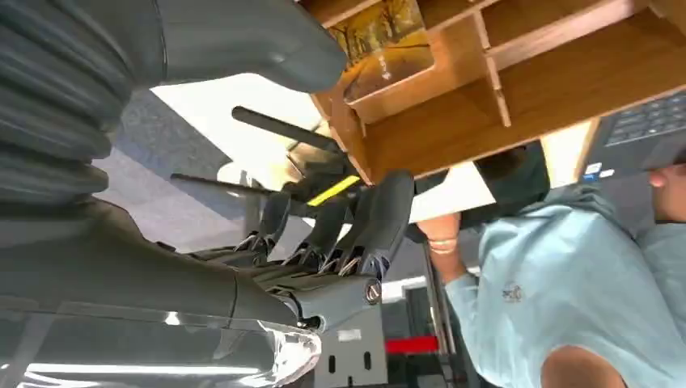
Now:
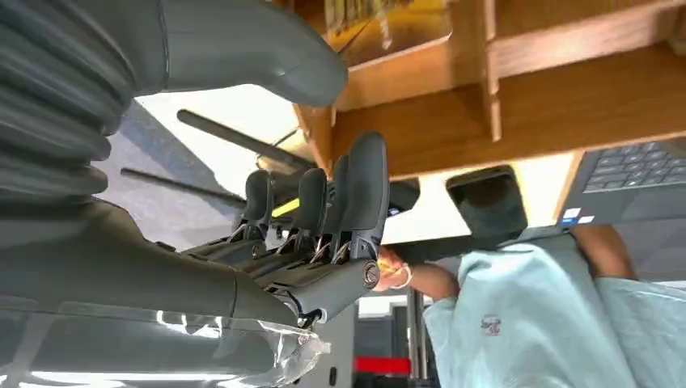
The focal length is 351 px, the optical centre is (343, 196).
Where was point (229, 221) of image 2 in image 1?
[236, 227]
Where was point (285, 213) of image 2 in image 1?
[322, 202]
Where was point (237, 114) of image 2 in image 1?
[269, 111]
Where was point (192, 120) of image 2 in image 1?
[245, 118]
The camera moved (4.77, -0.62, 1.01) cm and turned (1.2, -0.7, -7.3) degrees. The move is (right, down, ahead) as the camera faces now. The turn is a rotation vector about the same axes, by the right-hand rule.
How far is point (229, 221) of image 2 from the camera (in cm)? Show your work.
Match in image 1: (236, 227)
Lens distortion: small
Without the rotation = (236, 227) rotated by (-1.2, 0.7, 7.3) degrees = (237, 221)
Parallax in x = 237 - 229 = 8 px, too small to triangulate
Depth by eye: about 217.9 cm
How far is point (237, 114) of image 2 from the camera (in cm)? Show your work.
Match in image 1: (269, 111)
Lens distortion: small
Without the rotation = (269, 111) rotated by (-1.2, 0.7, 7.3) degrees = (285, 111)
Parallax in x = 285 - 237 = 48 px
Pixels from centre = 285 - 343 = -58 px
Depth = (focal length * move right - pixels from centre * move ahead) / parallax = (351 * 4.77 - (-58) * 1.01) / 48 = (1674.27 - (-58.58)) / 48 = 1732.85 / 48 = 36.1 cm
